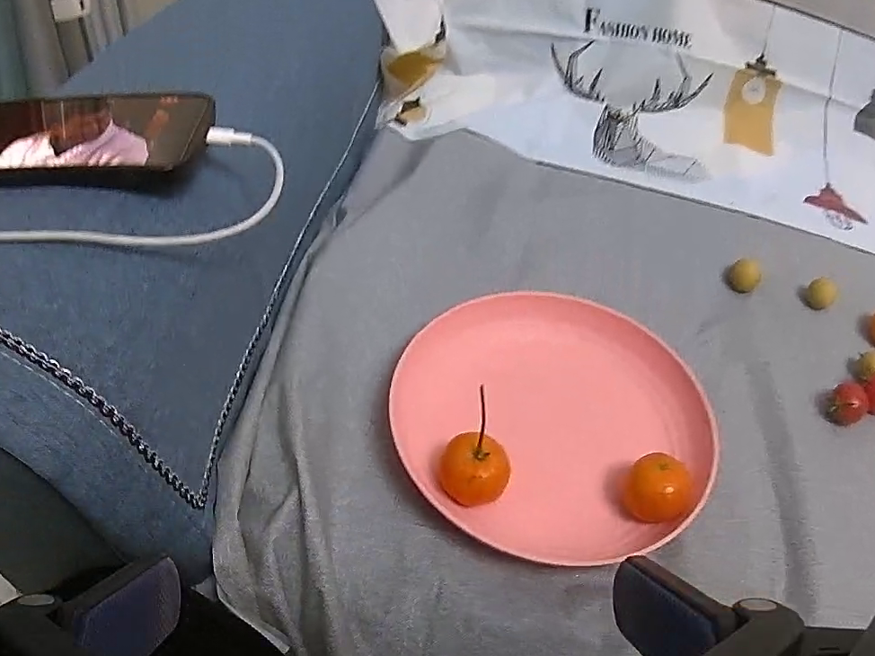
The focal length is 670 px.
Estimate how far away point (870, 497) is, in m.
0.37
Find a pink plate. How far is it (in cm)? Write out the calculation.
Position in the image: (586, 393)
Edges: (394, 371), (712, 486)
Apparent size = sqrt((712 - 394)^2 + (486 - 371)^2) = 338 px
Real size: about 20.1 cm
Distance from the camera = focal length * real size / apparent size = 670 * 20.1 / 338 = 39.8 cm
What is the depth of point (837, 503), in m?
0.37
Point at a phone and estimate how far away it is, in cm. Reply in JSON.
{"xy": [101, 141], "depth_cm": 29.9}
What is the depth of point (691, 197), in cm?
58.0
